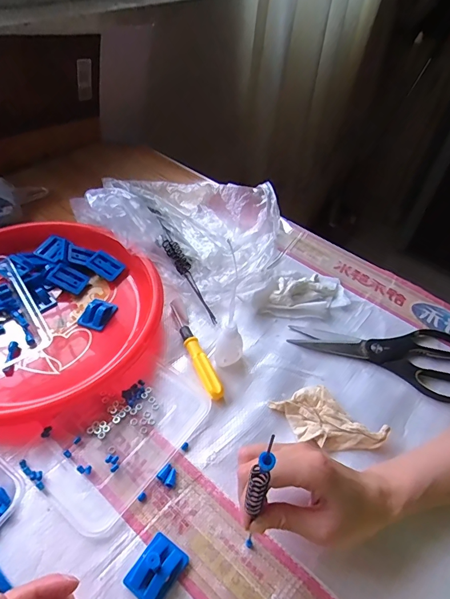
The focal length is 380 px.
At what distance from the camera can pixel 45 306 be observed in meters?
0.486

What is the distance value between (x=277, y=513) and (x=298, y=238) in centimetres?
43.0

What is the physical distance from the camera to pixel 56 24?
654mm

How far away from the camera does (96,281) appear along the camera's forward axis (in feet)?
1.708

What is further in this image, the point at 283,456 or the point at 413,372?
the point at 413,372

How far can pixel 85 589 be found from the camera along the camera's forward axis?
0.301 meters

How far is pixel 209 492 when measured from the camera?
356 mm

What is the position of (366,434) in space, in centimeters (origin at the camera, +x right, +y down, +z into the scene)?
(14.3, 13.7, 38.8)

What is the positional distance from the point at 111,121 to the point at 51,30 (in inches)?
7.85

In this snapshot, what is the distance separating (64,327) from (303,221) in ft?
5.381

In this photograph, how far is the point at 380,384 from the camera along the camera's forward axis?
0.450m

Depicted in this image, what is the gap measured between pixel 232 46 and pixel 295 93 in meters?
0.270

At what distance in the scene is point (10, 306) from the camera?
478 millimetres

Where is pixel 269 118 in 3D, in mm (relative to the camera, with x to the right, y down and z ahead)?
(140, -565, 1197)

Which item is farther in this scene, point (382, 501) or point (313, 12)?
point (313, 12)

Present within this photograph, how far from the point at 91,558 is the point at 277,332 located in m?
0.301

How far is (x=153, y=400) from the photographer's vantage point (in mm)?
410

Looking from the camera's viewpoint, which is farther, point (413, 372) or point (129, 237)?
point (129, 237)

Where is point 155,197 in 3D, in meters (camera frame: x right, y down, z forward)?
(-0.109, -0.161, 0.604)

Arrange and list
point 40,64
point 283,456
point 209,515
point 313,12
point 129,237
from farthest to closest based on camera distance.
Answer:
point 313,12 → point 40,64 → point 129,237 → point 209,515 → point 283,456

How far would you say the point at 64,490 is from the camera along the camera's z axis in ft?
1.147

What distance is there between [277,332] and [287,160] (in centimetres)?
109.0

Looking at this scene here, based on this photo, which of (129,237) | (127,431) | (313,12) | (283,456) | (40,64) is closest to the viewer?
(283,456)
